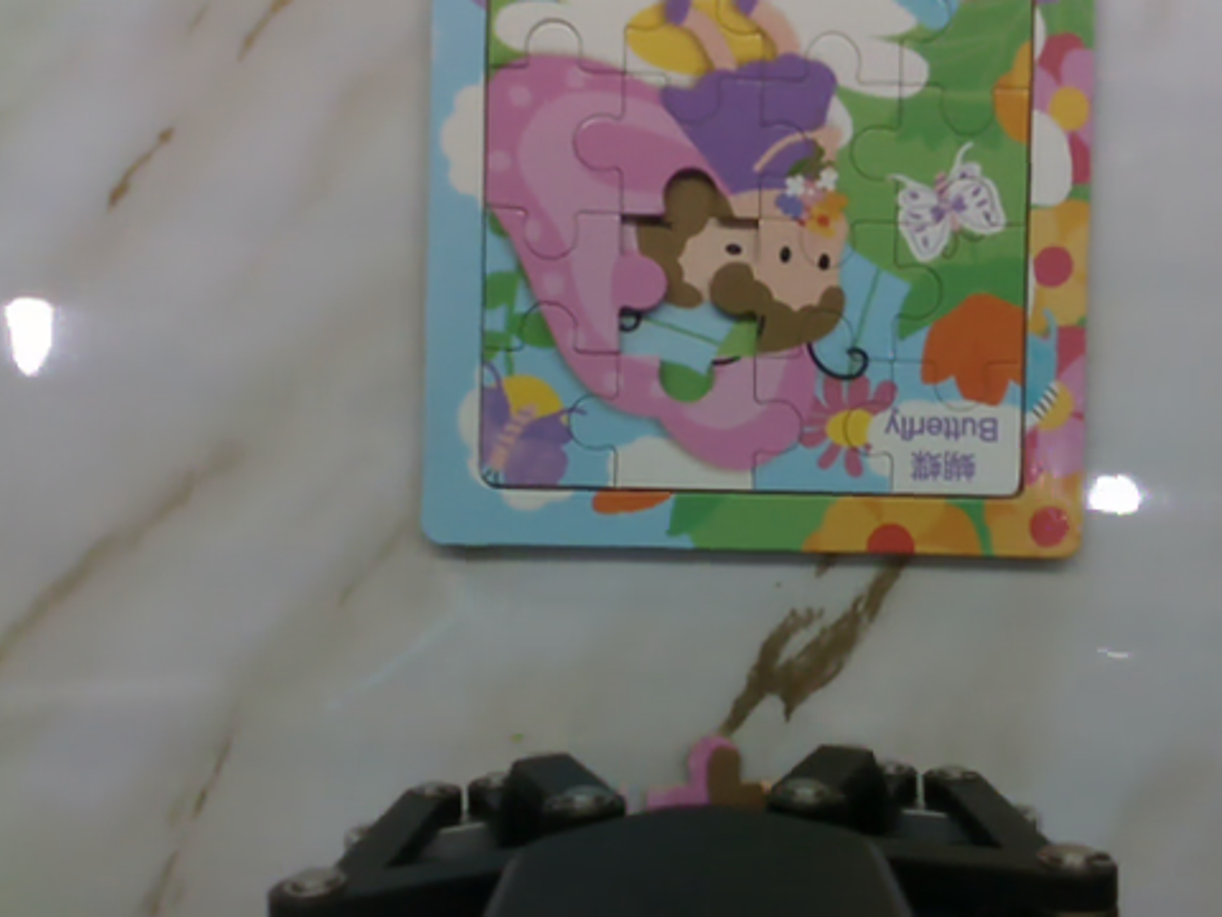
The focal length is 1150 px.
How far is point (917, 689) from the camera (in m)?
0.262
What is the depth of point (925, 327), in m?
0.258
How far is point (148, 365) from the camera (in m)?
0.254
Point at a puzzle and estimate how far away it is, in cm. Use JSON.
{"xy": [757, 215], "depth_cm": 25.7}
